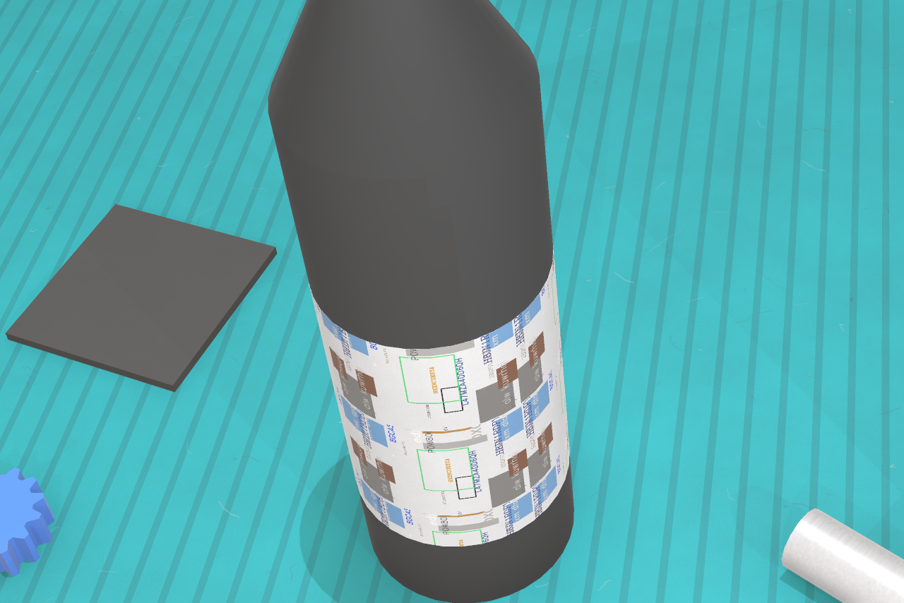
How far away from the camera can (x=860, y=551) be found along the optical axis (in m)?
0.616

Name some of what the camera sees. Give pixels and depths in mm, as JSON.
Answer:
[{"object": "tile", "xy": [143, 296], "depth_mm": 786}]

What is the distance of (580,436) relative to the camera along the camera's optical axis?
0.703 m

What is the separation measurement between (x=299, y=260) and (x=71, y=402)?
0.133m

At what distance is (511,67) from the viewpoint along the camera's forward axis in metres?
0.494

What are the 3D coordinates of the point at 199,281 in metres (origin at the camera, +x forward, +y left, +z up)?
(0.789, 0.125, 0.010)

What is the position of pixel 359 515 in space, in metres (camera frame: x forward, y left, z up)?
(0.686, 0.040, -0.092)

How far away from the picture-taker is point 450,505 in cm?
60.1

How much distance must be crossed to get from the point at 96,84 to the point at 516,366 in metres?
0.450

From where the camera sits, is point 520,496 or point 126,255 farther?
point 126,255

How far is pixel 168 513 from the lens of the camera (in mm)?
697

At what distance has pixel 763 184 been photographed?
802 millimetres

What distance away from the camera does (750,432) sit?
0.695 m

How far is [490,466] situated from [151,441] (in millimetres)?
205

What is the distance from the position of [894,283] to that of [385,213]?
1.119ft

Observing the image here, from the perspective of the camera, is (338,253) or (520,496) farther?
(520,496)

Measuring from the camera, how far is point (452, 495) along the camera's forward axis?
23.48 inches

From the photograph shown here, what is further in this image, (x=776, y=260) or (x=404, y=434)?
(x=776, y=260)
